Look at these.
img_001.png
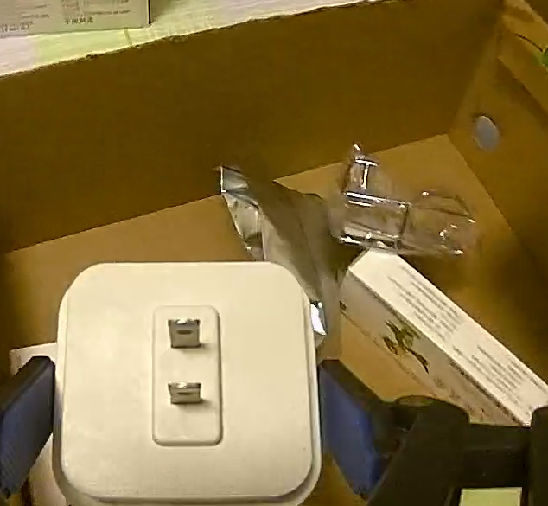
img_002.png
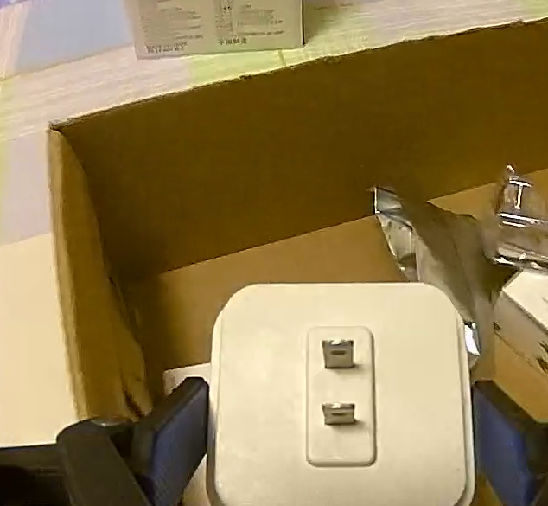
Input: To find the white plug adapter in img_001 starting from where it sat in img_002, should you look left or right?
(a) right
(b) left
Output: b
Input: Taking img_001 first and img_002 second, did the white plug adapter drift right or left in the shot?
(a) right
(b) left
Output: a
